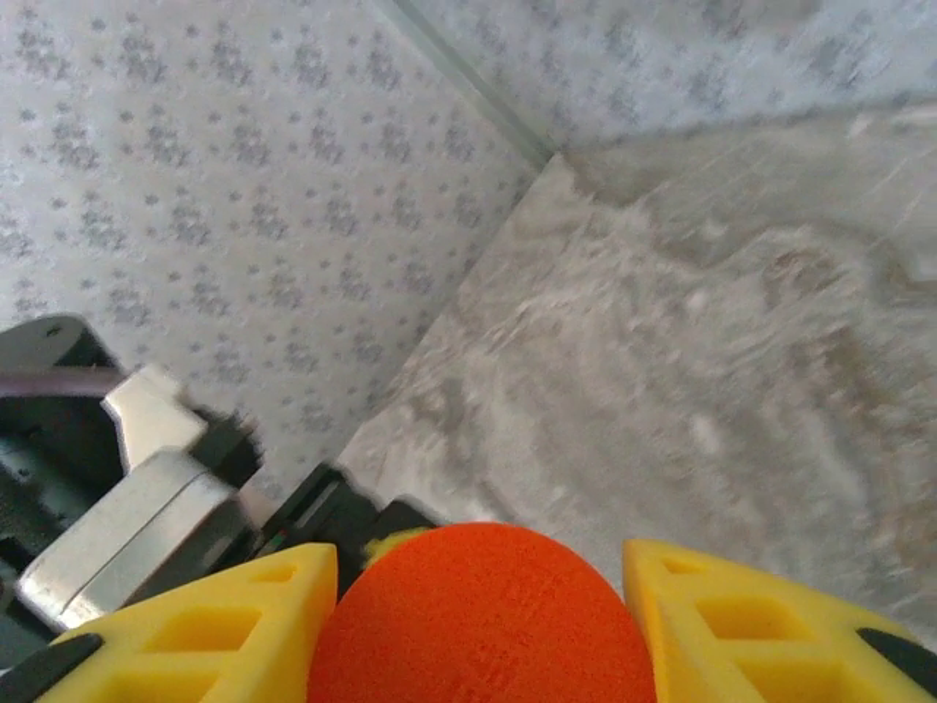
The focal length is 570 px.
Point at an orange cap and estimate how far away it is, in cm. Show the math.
Position in the image: (479, 611)
Edges: (334, 612), (628, 612)
Size in pixels = 628 - 334 = 294 px
Real size ≈ 4.4 cm
Depth = focal length · real size / size in pixels = 570 · 4.4 / 294 = 8.5 cm
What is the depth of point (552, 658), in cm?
8.2
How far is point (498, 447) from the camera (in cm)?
49.3
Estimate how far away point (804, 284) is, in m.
0.356
